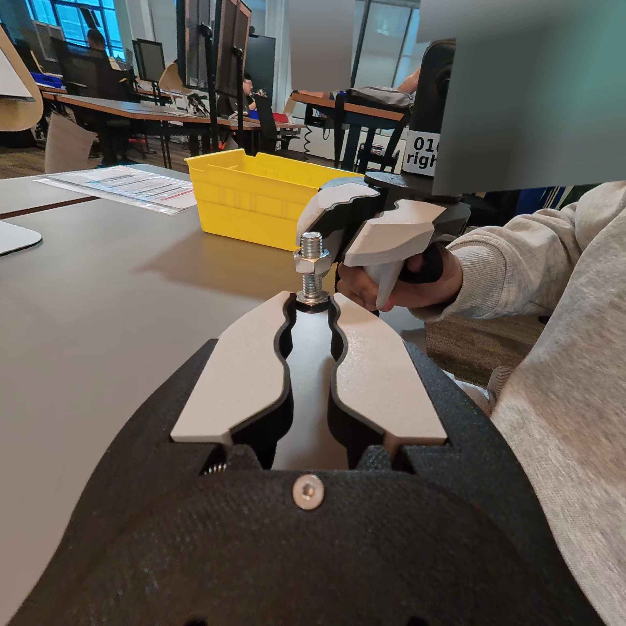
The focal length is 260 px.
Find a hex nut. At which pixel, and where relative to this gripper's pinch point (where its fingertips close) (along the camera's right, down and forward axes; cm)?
(311, 261), offset (0.1, -1.3, -2.8)

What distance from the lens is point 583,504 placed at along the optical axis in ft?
0.53

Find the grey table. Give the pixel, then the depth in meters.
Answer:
[101,321], 0.241 meters

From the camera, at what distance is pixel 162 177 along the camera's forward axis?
2.125 ft

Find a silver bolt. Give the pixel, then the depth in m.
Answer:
(311, 283), 0.126 m

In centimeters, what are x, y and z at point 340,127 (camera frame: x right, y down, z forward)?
(15.6, -103.9, 146.9)

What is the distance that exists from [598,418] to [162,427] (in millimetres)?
255

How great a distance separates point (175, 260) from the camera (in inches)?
13.74

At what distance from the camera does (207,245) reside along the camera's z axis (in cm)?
39.7

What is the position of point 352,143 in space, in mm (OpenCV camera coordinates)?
(231, -985, 1530)

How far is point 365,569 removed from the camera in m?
0.04

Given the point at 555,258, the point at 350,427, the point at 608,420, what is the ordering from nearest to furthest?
the point at 350,427, the point at 608,420, the point at 555,258

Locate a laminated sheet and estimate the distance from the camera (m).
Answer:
[125, 186], 0.551 m

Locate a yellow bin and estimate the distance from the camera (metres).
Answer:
(250, 203), 0.376 metres

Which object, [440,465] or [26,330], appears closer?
[440,465]

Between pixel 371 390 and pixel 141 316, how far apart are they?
0.26 metres

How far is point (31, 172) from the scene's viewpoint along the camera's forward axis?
8.421ft

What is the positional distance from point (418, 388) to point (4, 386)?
265 mm

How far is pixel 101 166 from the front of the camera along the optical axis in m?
2.14

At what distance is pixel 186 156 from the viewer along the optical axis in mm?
4275

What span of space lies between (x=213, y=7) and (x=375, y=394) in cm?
141.8

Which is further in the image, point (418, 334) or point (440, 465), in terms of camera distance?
point (418, 334)
